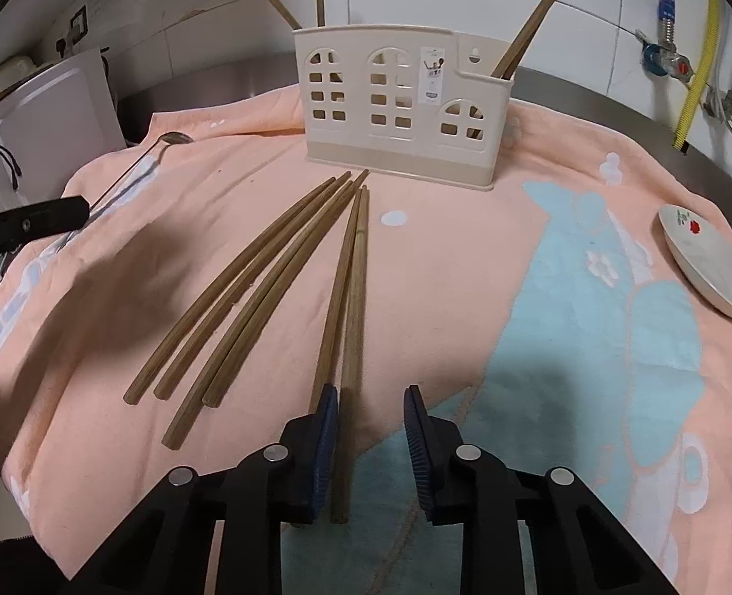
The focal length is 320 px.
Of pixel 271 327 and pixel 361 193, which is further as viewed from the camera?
pixel 361 193

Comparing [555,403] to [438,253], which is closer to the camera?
[555,403]

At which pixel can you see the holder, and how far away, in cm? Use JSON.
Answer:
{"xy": [399, 103], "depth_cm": 22.9}

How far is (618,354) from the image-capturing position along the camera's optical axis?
0.479 feet

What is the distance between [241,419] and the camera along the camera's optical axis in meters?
0.129

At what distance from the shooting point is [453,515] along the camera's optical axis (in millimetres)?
61

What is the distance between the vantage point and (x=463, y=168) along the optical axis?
0.842ft

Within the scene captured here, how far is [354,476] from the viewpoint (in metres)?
0.114

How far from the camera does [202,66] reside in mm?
358

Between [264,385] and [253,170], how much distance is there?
0.242 metres

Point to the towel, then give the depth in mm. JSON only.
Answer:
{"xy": [471, 284], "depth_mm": 185}

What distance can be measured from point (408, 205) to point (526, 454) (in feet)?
0.639

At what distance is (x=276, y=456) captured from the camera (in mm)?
73

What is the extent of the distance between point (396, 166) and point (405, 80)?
8.4 centimetres

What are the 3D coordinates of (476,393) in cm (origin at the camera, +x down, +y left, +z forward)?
(4.5, -5.2, 13.8)

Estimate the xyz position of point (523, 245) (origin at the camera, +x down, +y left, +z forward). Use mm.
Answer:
(-40, -116, 213)

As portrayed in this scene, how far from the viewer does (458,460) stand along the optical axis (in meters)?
0.072

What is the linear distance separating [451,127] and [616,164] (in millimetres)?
242

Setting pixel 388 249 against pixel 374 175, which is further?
pixel 374 175
